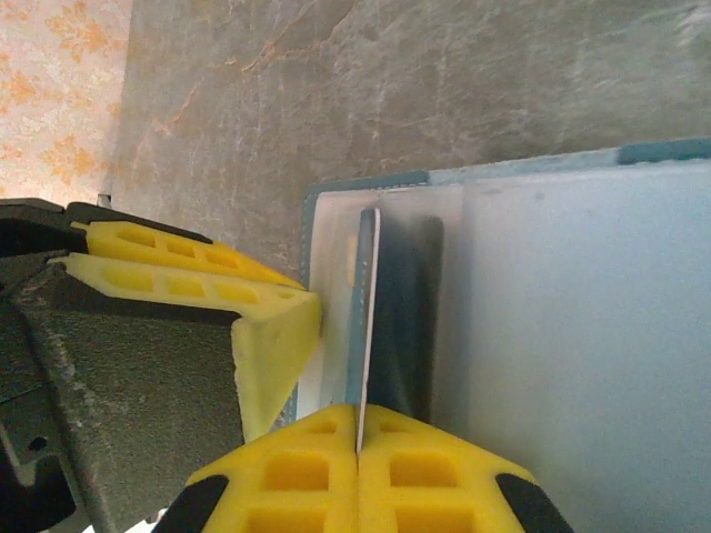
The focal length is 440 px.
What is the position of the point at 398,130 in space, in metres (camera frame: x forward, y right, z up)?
(0.115, 0.010, 0.035)

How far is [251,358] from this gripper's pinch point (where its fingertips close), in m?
0.028

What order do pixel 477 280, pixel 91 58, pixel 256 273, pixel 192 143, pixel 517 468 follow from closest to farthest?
1. pixel 517 468
2. pixel 477 280
3. pixel 256 273
4. pixel 192 143
5. pixel 91 58

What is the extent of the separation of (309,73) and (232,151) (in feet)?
0.226

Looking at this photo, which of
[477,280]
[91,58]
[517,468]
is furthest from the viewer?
[91,58]

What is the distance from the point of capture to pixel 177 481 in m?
0.094

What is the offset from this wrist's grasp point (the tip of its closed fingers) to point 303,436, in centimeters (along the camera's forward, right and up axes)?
(-1.7, -1.0, 0.5)

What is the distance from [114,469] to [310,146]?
4.27 inches

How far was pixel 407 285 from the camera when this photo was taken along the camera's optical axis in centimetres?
10.4

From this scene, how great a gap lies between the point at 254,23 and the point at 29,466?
179 mm

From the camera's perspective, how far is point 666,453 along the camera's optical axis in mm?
62

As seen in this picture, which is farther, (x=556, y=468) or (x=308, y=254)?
(x=308, y=254)

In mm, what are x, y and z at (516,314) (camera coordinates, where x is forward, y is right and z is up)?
(81, 29, -10)

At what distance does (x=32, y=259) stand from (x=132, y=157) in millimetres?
348

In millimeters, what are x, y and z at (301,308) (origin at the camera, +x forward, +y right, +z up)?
(112, -15, -12)

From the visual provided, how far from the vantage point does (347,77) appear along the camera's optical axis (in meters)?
0.134

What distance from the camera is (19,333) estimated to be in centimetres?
7.3

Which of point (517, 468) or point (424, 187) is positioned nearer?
point (517, 468)

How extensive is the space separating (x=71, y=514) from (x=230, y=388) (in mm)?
46

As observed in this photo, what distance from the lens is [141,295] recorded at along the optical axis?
0.086 metres

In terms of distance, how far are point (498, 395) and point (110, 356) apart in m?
0.073

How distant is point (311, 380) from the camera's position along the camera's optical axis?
0.455 ft

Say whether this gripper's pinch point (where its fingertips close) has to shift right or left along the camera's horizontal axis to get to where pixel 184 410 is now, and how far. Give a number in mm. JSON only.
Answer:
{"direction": "left", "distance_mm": 37}

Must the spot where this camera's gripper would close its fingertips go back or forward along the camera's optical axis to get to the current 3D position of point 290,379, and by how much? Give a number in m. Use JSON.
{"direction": "forward", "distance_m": 0.018}

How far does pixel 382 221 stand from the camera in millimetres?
113

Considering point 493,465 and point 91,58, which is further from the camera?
point 91,58

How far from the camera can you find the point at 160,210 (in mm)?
307
